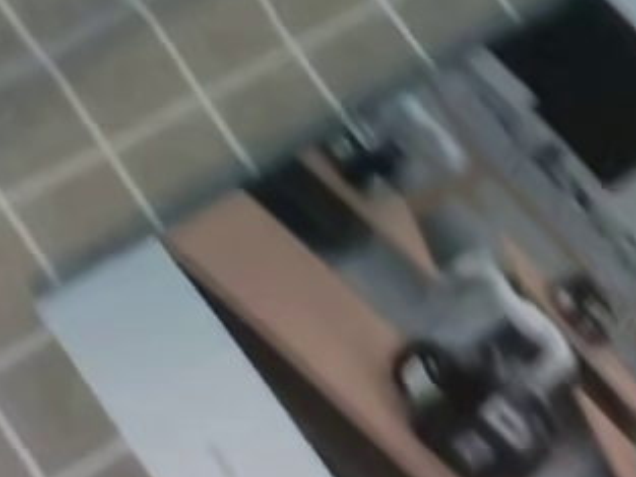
depth reading for the spot at [571, 427] (inches) = 16
est. distance the spot at [163, 309] to the spot at [571, 427] (inches) = 6
the spot at [305, 390] z-depth (inches) = 16
depth at the spot at [236, 360] (inches) = 16
